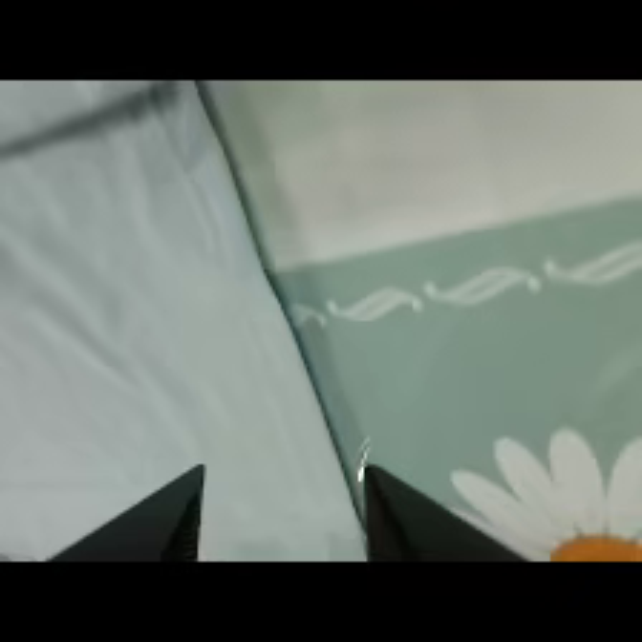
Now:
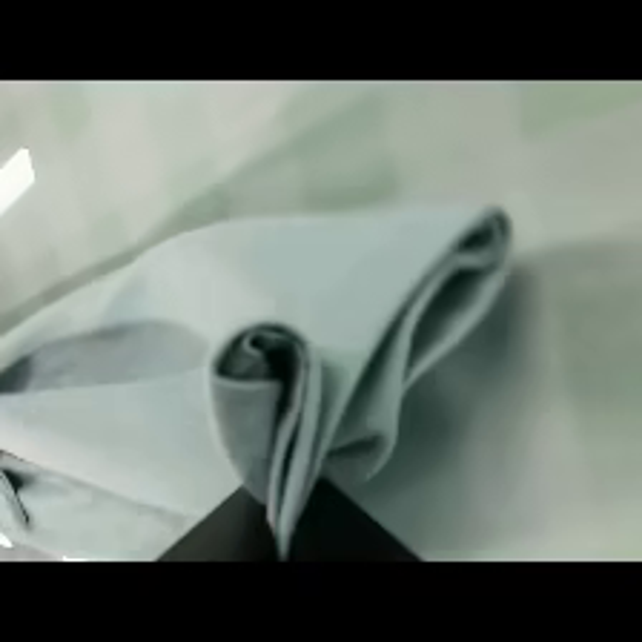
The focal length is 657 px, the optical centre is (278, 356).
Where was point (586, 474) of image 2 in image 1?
out of view
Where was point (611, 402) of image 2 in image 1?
out of view
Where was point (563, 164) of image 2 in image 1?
out of view
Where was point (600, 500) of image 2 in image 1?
out of view
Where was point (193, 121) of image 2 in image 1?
out of view
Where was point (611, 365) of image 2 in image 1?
out of view
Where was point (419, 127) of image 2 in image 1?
out of view
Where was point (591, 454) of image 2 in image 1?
out of view
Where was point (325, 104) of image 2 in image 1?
out of view
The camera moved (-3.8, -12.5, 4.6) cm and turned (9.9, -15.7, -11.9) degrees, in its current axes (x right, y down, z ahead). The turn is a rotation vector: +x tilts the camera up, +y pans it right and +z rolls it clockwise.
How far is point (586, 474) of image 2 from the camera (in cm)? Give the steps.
In image 1: out of view, so can't triangulate
Depth by eye: about 16.7 cm
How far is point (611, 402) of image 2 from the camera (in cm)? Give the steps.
In image 1: out of view, so can't triangulate
Depth by eye: about 15.7 cm
